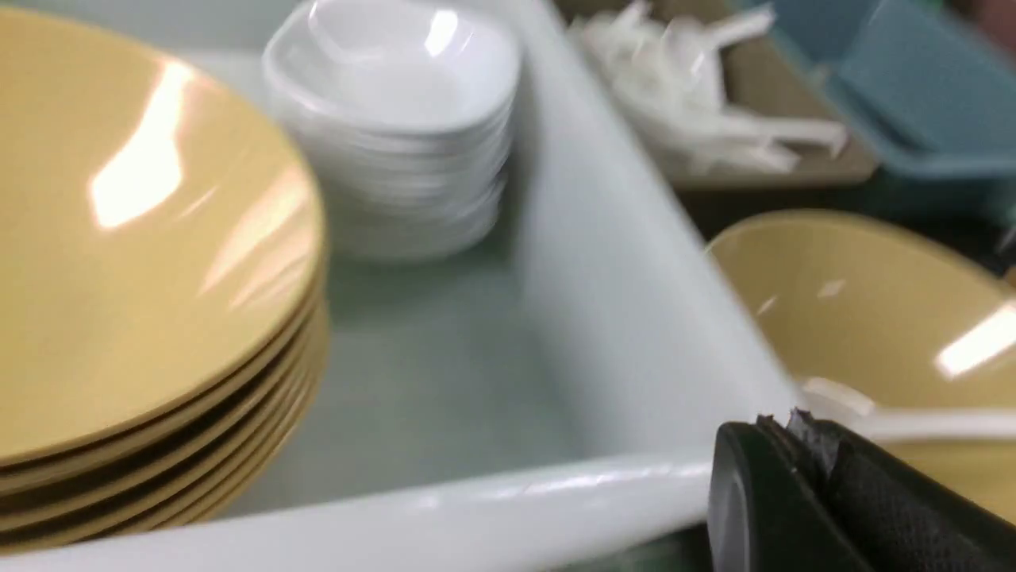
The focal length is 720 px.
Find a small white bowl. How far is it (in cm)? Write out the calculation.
Location: (400, 66)
Edge pixels: (264, 60), (519, 73)
Size in the image = sqrt((519 - 264)^2 + (73 - 60)^2) = 255 px
True size: about 13.0 cm
Depth = focal length * true size / size in the image = 720 * 13.0 / 255 = 36.7 cm
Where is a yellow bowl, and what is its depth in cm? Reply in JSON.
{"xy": [883, 316], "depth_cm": 44.1}
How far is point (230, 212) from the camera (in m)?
0.283
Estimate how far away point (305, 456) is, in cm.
36.8
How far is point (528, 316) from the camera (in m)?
0.450
